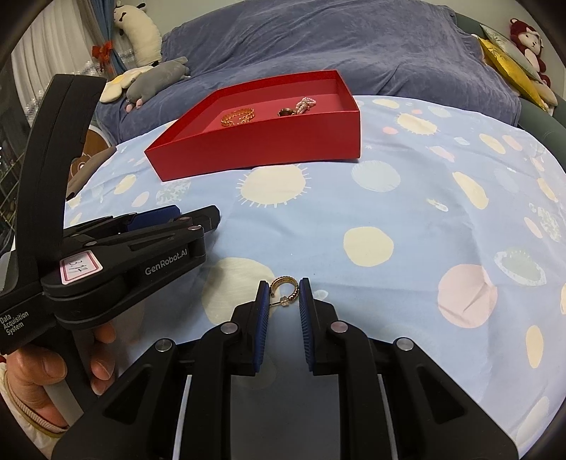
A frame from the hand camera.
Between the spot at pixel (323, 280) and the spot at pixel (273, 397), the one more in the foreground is the spot at pixel (273, 397).
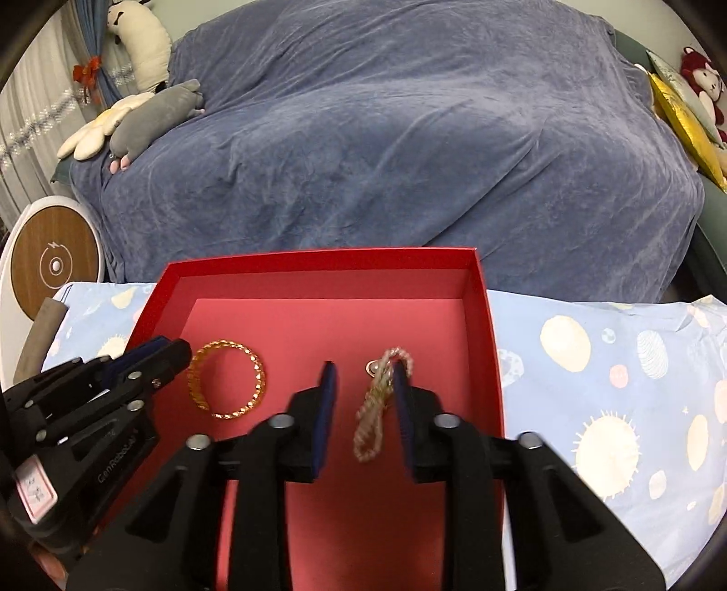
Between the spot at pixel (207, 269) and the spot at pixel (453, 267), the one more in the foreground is the spot at pixel (453, 267).
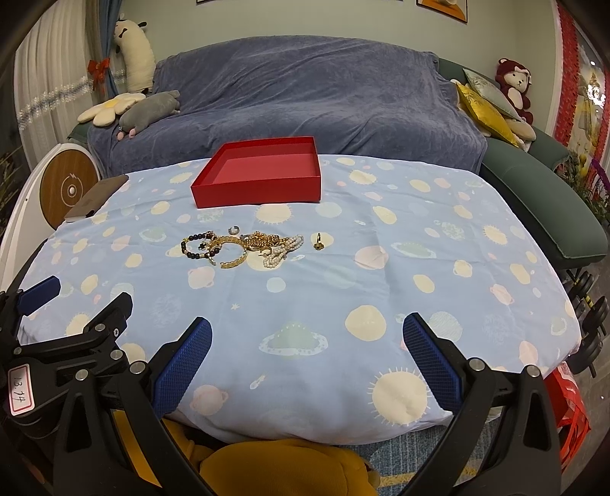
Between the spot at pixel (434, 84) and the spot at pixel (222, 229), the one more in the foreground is the spot at pixel (222, 229).
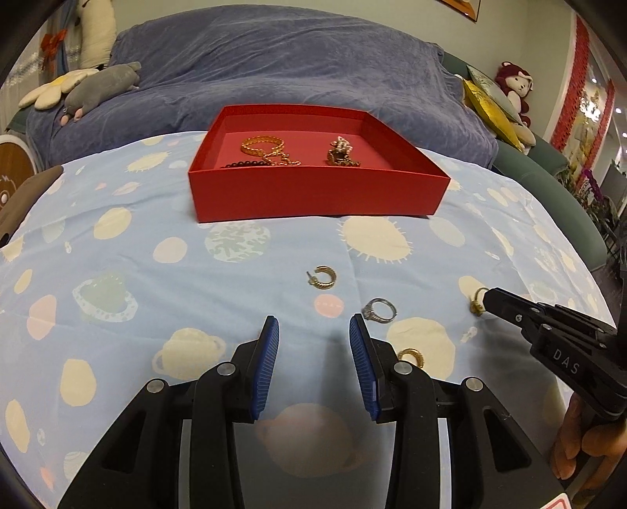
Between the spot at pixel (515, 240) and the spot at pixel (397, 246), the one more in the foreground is the spot at pixel (397, 246).
